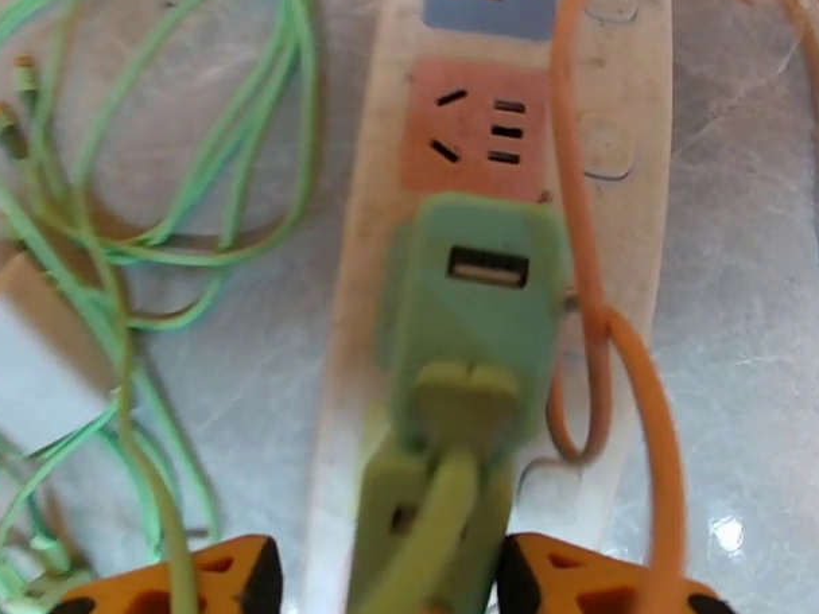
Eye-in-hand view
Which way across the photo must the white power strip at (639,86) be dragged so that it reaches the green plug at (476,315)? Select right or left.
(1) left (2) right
(1)
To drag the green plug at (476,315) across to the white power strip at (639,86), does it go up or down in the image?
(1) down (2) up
(2)
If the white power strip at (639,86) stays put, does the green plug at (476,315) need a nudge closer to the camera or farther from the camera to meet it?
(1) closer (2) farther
(2)
